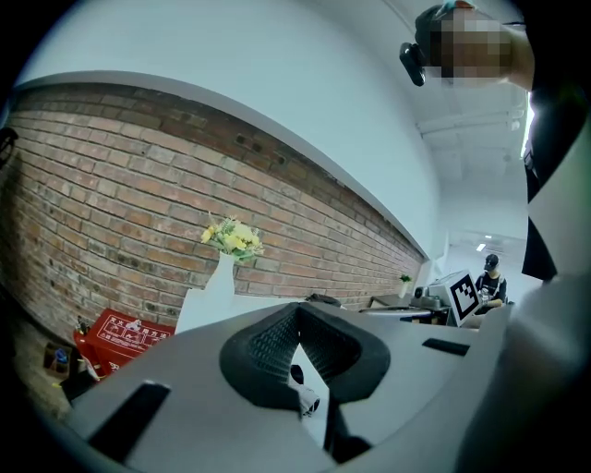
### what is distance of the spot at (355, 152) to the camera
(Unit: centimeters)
60.1 cm

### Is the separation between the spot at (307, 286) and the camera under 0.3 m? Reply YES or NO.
NO

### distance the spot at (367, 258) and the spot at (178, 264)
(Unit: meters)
1.137 m

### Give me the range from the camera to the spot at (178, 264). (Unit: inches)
16.7 in

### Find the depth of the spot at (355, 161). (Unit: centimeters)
60.4 cm

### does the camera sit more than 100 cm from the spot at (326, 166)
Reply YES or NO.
NO

